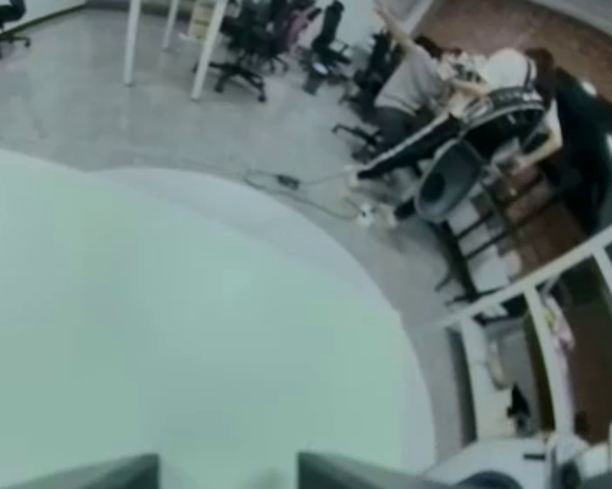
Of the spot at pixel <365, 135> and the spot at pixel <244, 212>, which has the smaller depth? the spot at pixel <244, 212>
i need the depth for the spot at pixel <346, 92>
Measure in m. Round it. ~3.8 m
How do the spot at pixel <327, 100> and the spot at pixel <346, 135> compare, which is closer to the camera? the spot at pixel <346, 135>
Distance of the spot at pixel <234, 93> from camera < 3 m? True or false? true
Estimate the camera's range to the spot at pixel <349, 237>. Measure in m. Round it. ~1.6 m
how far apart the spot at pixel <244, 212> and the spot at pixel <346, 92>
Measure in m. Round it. ~4.2 m
